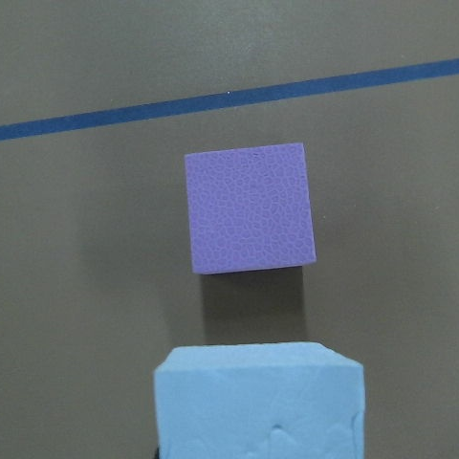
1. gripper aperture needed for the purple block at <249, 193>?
Roughly 6.0 cm.
